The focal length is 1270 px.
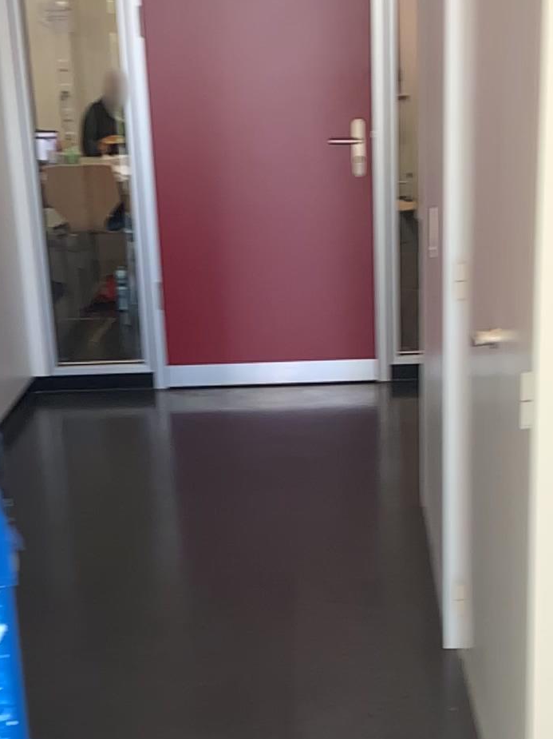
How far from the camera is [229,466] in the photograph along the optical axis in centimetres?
453

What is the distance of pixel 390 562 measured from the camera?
3720 mm

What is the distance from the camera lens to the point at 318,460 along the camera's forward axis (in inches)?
180

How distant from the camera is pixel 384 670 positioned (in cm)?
310

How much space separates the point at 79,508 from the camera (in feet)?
13.7

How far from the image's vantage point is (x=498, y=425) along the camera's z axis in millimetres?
2286

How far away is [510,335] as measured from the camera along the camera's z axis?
6.87 ft

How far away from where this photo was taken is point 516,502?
80.6 inches

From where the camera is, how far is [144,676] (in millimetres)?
3117
